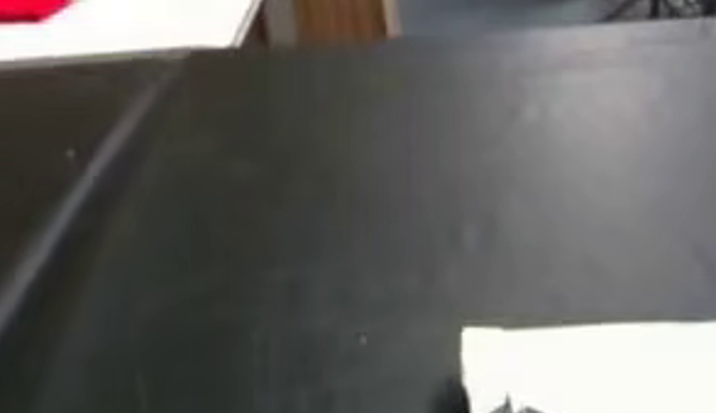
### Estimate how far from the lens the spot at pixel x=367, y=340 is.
13.8 inches.

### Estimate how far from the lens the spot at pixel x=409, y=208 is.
17.1 inches.

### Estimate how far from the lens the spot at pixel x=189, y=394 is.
13.3 inches.

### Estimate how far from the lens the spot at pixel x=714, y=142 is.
17.9 inches.

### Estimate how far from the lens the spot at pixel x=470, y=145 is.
19.1 inches.

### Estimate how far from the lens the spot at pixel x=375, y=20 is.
43.8 inches.

